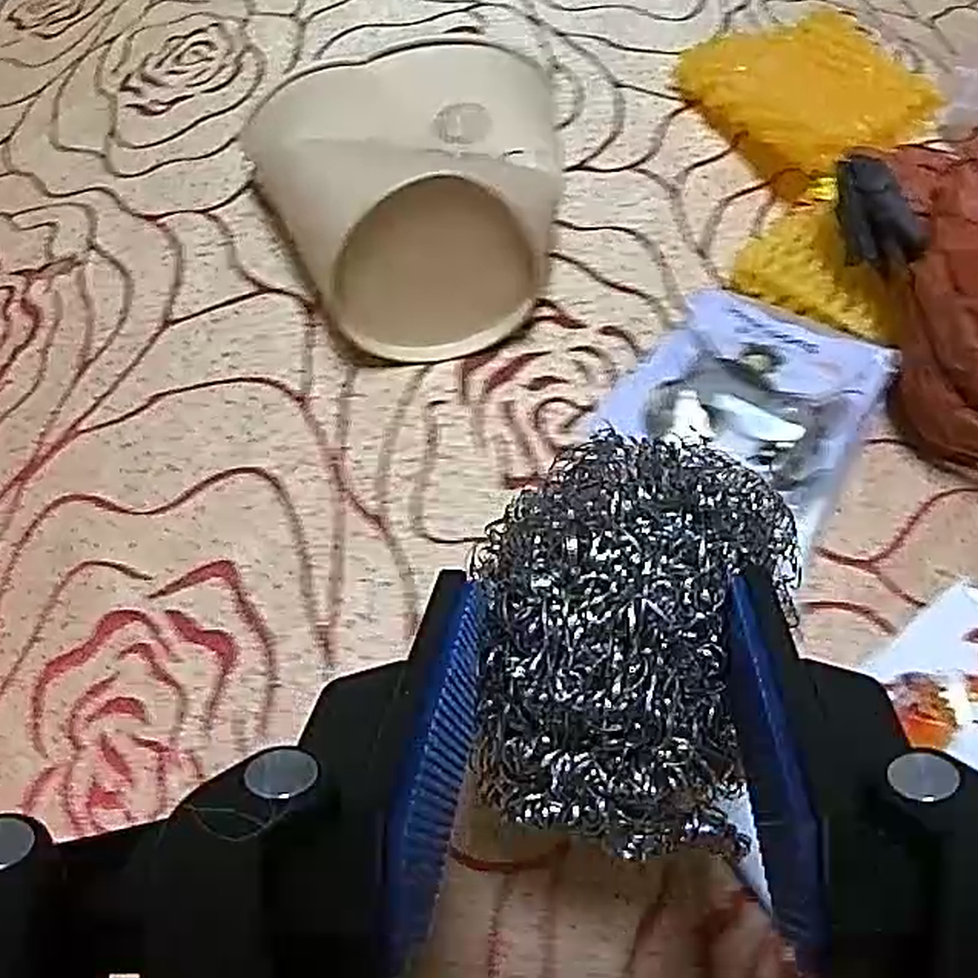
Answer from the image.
In this image, would the yellow cloth seen at (811,92) be right or left of the paper cup?
right

Is the paper cup too wide to fit between gripper fingers that open to 10 cm?
no

